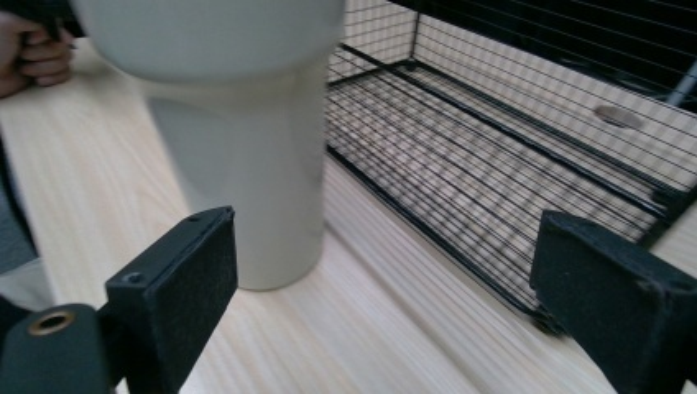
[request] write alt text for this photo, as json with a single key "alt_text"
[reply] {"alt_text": "a pale cylindrical container between dark gripper fingers on a light wood table, next to a black wire basket, with part of a person's hand at the top left"}
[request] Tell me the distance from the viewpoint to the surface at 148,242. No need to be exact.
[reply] 24 cm
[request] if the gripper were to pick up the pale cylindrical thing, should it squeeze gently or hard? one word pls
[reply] gently
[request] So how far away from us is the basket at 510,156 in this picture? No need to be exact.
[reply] 33 cm
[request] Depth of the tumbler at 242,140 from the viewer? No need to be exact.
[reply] 14 cm
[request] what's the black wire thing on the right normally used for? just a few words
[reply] holding or storing things
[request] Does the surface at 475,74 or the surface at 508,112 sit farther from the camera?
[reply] the surface at 475,74
